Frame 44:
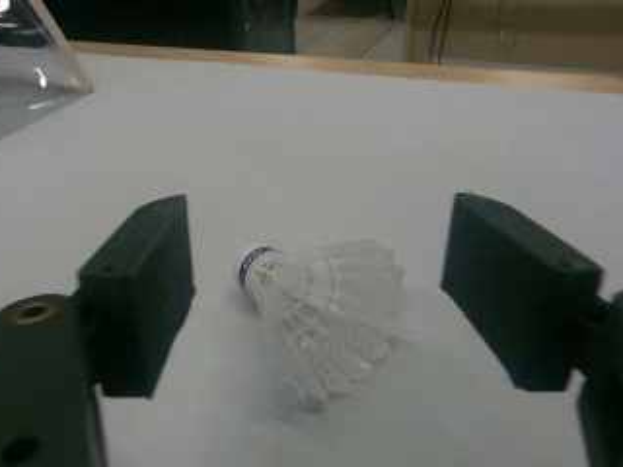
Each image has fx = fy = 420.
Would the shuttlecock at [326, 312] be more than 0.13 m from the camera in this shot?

yes

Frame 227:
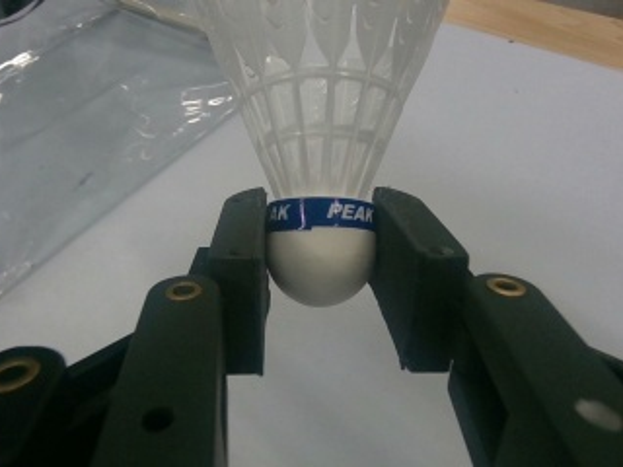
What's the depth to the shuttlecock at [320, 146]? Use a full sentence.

From where the picture was taken, the shuttlecock at [320, 146] is about 0.096 m away.

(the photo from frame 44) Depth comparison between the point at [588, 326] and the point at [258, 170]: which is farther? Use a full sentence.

Seen from the camera, of the point at [588, 326] and the point at [258, 170] the further one is the point at [258, 170].

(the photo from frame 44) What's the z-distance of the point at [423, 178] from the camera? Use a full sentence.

The point at [423, 178] is at a depth of 0.287 m.

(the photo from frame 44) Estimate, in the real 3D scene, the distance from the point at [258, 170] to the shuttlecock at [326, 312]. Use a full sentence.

In the real scene, the point at [258, 170] and the shuttlecock at [326, 312] are separated by 0.142 m, point to point.

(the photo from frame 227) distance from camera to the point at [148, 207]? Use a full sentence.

In camera coordinates, the point at [148, 207] has a depth of 0.241 m.

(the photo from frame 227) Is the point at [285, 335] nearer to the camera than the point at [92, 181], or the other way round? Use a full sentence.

Of the point at [285, 335] and the point at [92, 181], the one nearer the lens is the point at [285, 335].

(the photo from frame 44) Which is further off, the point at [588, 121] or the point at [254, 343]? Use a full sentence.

In terms of distance to the camera, between the point at [588, 121] and the point at [254, 343] the larger belongs to the point at [588, 121].

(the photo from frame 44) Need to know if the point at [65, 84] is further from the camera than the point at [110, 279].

yes

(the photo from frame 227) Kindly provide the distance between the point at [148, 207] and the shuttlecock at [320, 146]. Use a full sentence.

The actual distance between the point at [148, 207] and the shuttlecock at [320, 146] is close to 0.174 m.

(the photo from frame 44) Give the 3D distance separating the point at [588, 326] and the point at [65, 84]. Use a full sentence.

The point at [588, 326] and the point at [65, 84] are 0.507 m apart.

